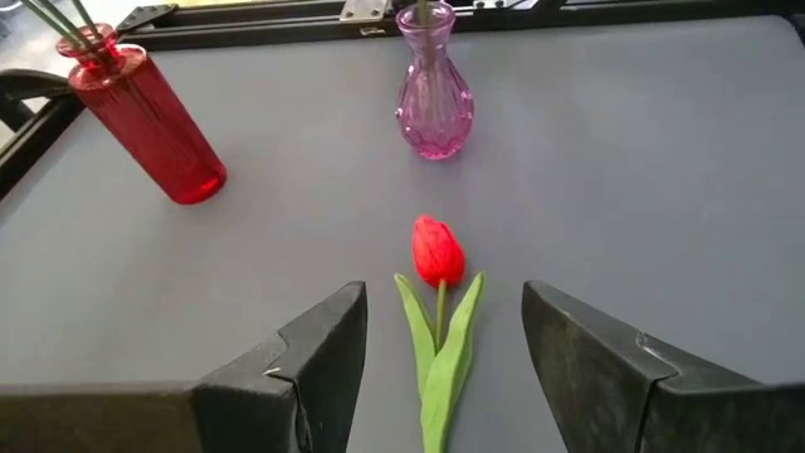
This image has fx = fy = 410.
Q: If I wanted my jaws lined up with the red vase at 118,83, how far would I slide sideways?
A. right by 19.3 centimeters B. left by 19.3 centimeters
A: B.
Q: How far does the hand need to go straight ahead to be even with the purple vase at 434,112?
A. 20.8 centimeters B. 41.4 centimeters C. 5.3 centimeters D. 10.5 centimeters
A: A.
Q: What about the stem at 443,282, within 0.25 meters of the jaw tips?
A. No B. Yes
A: B.
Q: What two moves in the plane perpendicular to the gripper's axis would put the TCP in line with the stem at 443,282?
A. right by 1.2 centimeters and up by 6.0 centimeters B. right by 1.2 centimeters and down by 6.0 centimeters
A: B.
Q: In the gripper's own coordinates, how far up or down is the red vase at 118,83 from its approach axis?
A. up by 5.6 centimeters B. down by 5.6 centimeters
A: A.
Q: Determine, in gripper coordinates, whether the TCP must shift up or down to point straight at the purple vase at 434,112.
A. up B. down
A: A.
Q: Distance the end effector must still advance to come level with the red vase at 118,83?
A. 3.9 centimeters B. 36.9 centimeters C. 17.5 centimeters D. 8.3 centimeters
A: C.
